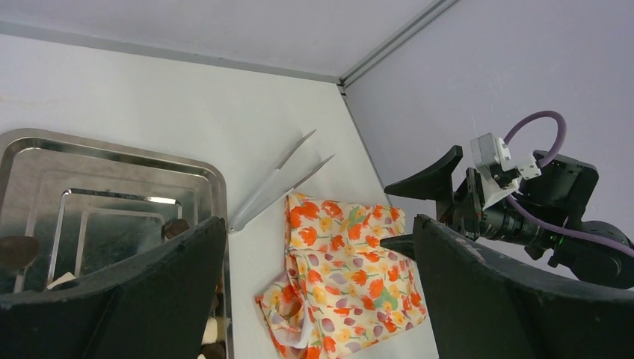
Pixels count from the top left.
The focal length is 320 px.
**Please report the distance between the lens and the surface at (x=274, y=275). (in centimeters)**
Somewhere near 50.4 centimeters.

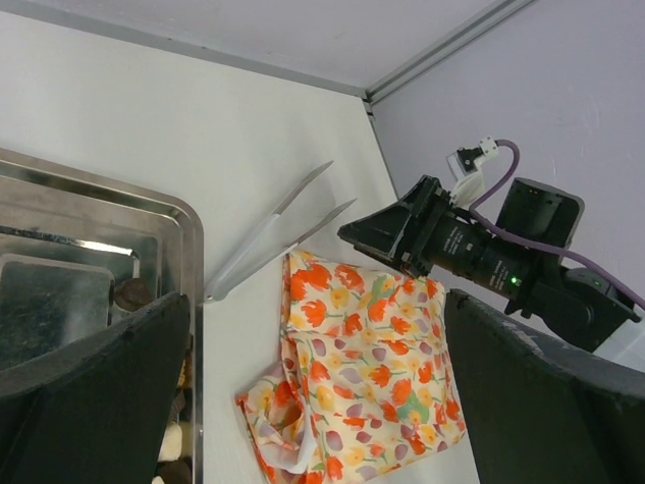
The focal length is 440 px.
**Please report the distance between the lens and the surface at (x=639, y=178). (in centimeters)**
Somewhere near 64.8 centimeters.

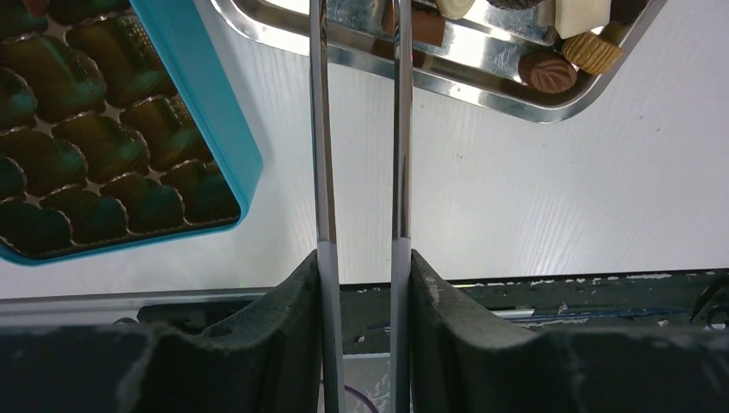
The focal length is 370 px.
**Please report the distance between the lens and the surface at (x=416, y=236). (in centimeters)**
Somewhere near 33.9 centimeters.

